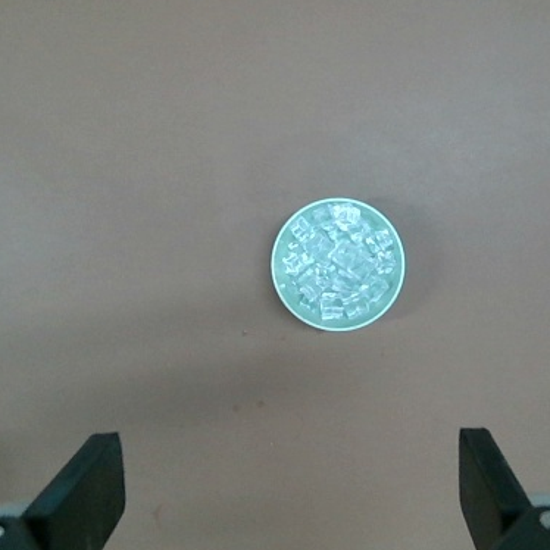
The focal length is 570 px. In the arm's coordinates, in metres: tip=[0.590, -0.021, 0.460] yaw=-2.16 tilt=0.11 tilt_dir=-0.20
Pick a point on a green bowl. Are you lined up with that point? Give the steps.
Green bowl: pixel (337, 259)
Where the gripper would land: (333, 286)
Offset right in the image ≈ 0.005 m
Offset up in the image ≈ 0.027 m
Image right, in the arm's axes = (cos(yaw), sin(yaw)) = (cos(-2.16), sin(-2.16)) = (-0.556, -0.831)
Image up, in the arm's axes = (-sin(yaw), cos(yaw)) = (0.831, -0.556)
Move = offset right · image right + offset up · image up = 0.005 · (-0.556, -0.831) + 0.027 · (0.831, -0.556) = (0.020, -0.019) m
Target = tip + move = (0.590, -0.021) + (0.020, -0.019) = (0.610, -0.040) m
Distance to move = √(0.020² + (-0.019)²) = 0.028 m
Lined up (within 0.02 m)? 0.028 ≥ 0.02, so no
